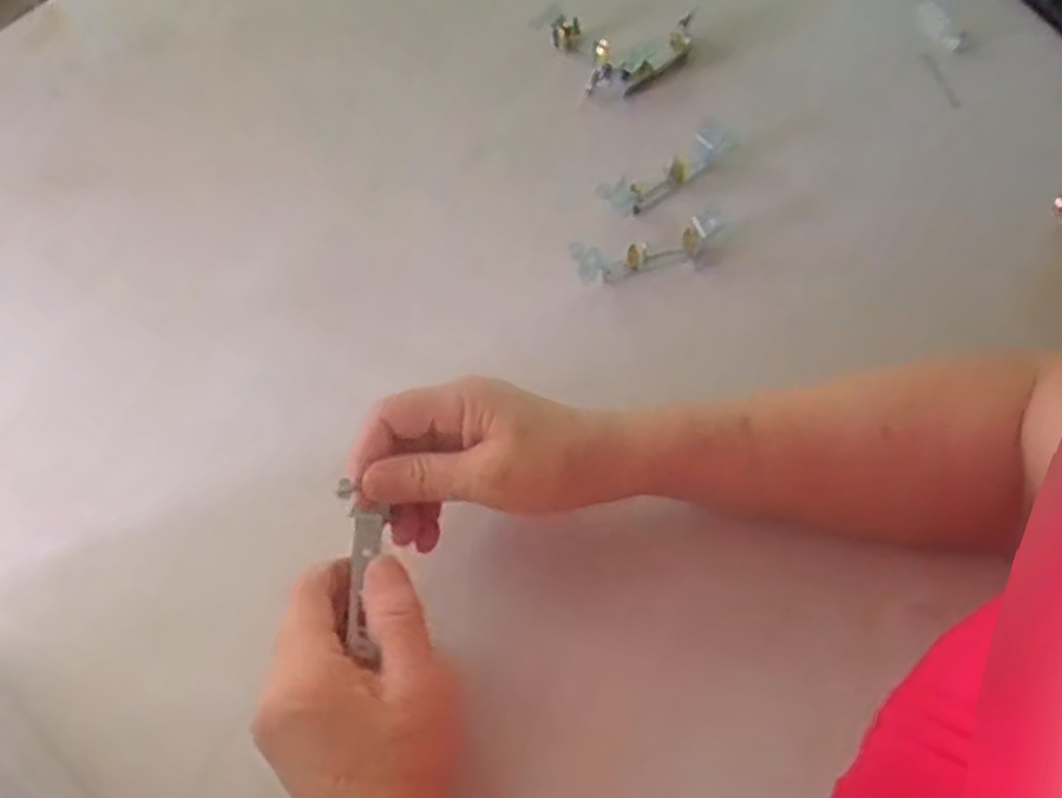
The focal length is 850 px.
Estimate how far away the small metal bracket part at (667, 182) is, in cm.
59.2
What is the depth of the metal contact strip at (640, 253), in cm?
56.1
